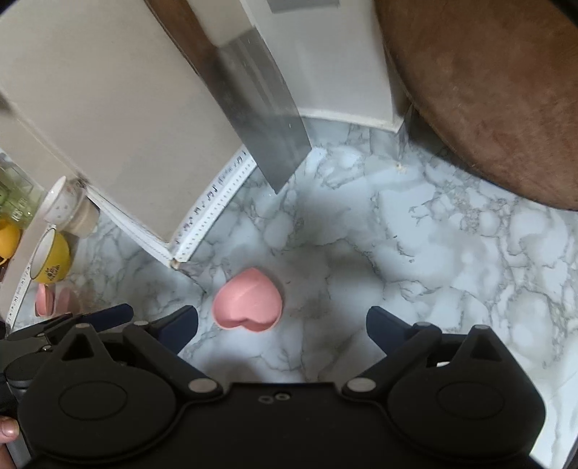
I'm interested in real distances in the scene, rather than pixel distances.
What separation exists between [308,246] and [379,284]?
0.295 feet

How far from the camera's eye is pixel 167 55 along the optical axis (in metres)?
0.18

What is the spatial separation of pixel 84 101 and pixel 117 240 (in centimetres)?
35.0

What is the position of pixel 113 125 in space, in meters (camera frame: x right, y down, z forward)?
(-0.141, -0.100, 0.176)

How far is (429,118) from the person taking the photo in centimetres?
22.3

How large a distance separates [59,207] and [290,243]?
484mm

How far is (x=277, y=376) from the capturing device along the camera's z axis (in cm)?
24.1

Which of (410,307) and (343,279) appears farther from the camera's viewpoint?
(343,279)

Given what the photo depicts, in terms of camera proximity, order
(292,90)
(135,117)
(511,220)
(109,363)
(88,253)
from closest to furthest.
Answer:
(109,363), (135,117), (511,220), (292,90), (88,253)

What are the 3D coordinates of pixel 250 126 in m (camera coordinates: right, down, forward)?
(-0.036, -0.133, 0.279)

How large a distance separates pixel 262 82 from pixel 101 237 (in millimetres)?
444

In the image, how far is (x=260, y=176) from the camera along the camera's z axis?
33.3cm

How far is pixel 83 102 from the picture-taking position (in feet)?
0.47

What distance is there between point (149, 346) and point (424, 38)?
10.42 inches

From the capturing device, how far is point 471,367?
0.06 metres

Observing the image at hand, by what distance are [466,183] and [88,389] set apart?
365 mm

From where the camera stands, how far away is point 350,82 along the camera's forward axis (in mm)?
253

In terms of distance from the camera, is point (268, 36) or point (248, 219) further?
point (248, 219)

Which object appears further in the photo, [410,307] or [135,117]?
[410,307]

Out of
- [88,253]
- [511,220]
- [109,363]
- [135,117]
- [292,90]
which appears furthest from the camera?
[88,253]

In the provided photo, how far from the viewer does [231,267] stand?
1.053ft

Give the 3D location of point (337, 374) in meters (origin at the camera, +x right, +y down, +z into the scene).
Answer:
(0.050, 0.119, 0.225)

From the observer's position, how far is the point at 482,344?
7.2 centimetres
